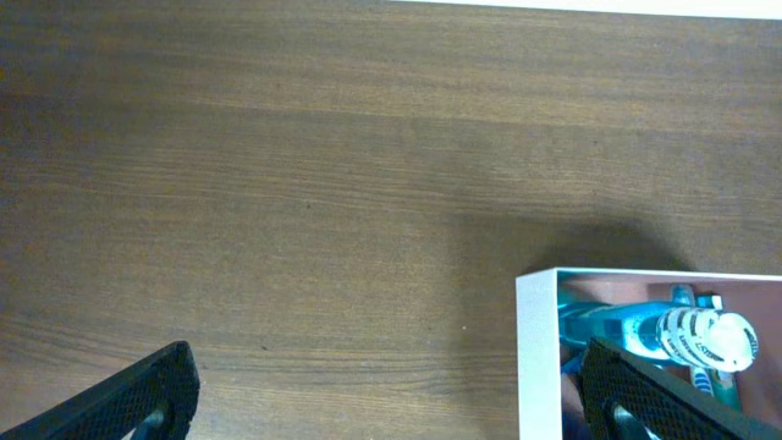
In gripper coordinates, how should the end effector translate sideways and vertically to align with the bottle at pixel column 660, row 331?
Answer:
right 6.3 inches and down 3.6 inches
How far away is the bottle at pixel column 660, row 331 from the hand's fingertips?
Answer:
8.5 inches
